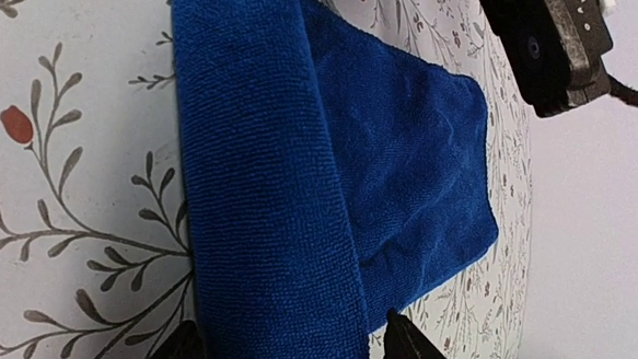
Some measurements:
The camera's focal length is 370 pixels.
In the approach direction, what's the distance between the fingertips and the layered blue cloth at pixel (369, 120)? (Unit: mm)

approximately 87 millimetres

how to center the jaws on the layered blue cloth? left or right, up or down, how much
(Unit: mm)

right: 34 millimetres / up: 29 millimetres

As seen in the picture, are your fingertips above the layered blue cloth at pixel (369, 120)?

no

